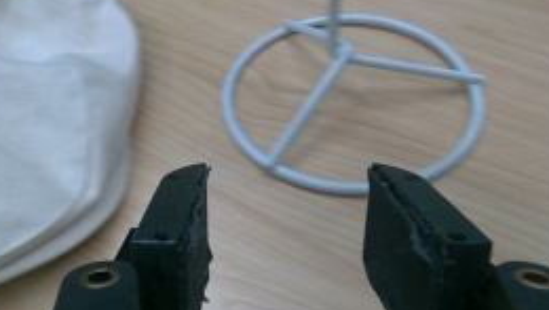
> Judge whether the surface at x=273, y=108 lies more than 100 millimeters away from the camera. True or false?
True
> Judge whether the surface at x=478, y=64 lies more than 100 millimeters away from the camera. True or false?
True
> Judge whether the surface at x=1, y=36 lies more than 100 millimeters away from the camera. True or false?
True
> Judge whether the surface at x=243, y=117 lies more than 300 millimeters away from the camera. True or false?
False
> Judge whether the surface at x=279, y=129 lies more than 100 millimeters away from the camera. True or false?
True
